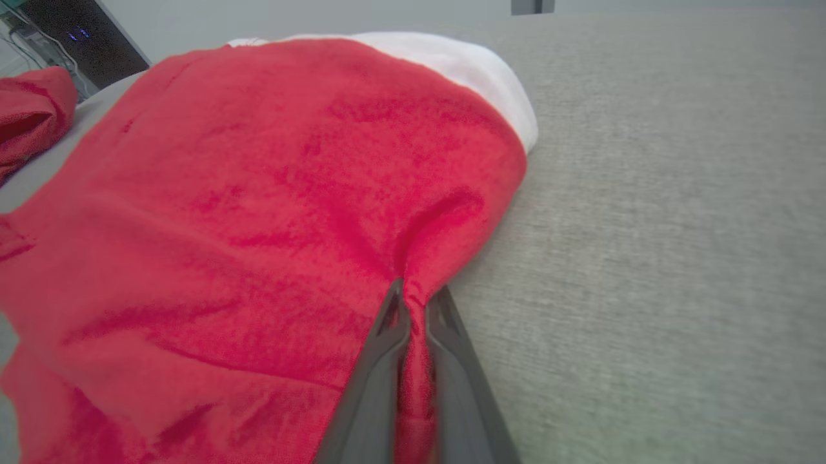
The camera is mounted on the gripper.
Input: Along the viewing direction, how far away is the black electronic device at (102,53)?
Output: 159.9 centimetres
